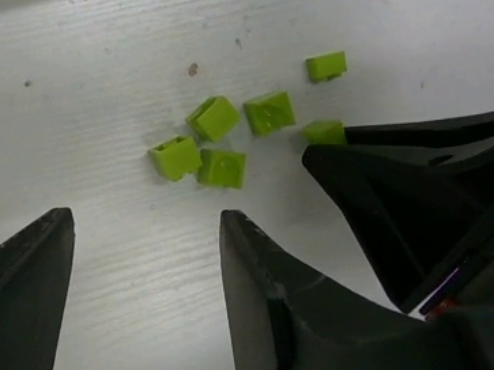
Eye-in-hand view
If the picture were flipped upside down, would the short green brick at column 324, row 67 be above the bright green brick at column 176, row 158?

no

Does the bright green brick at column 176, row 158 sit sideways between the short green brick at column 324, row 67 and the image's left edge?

yes

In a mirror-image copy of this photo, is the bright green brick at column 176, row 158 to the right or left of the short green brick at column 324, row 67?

right

